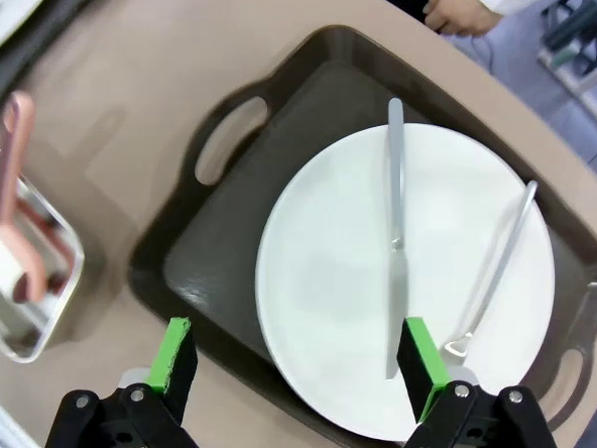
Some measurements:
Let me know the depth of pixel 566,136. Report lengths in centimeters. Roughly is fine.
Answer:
approximately 121 cm
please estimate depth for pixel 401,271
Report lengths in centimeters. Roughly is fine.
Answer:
approximately 29 cm
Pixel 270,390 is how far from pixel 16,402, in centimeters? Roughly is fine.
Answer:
approximately 27 cm
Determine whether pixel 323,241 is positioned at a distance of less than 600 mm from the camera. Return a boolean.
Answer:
true
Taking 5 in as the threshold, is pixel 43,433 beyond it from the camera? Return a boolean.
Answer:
true
